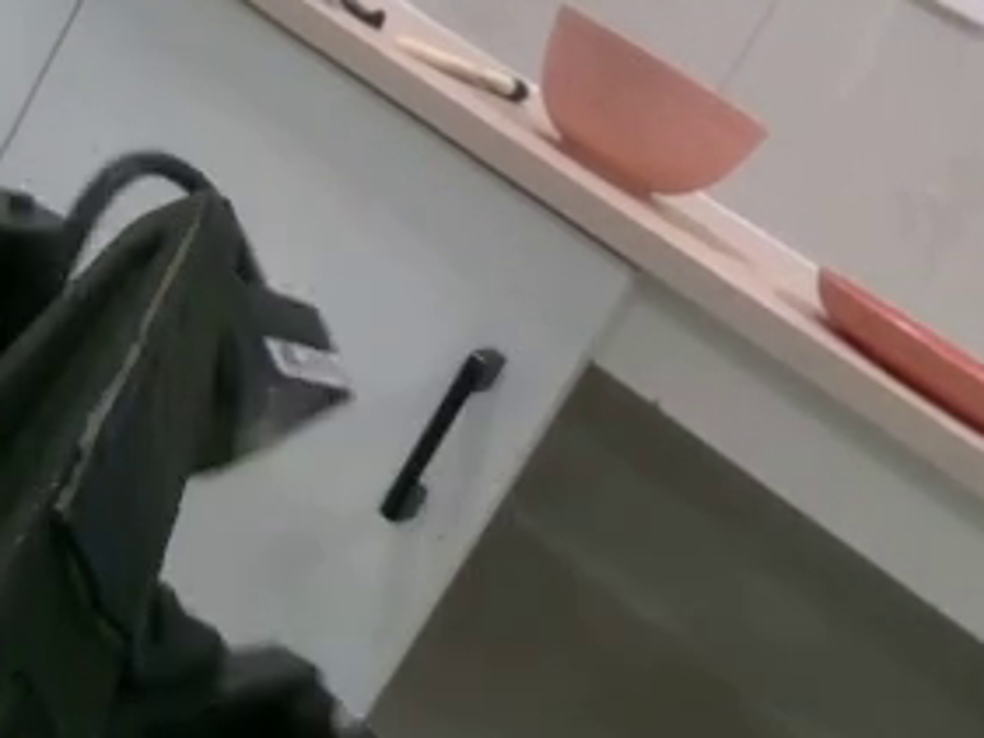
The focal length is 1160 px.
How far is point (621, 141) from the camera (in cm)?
64.7
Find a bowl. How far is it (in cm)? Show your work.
Position in the image: (649, 106)
Edge pixels: (543, 64), (726, 174)
Span in pixels = √((726 − 543)² + (174 − 64)²) = 214 px
Physical span ≈ 12.3 cm
Distance from the camera = focal length × physical span / span in pixels = 1160 × 12.3 / 214 = 66.7 cm
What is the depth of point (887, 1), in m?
1.095
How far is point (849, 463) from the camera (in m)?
0.523
